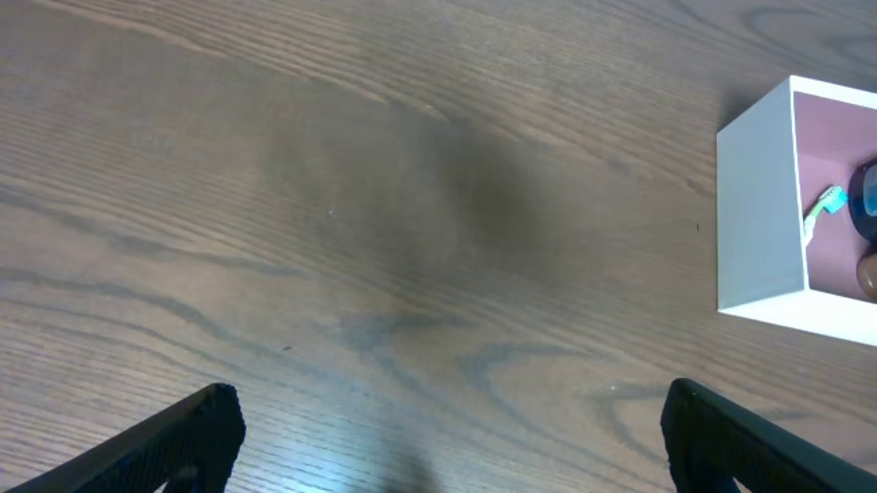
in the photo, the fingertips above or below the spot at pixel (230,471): Above
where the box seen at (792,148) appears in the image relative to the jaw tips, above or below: Above
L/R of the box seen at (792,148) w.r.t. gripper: Right
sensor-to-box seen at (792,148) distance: 344 mm
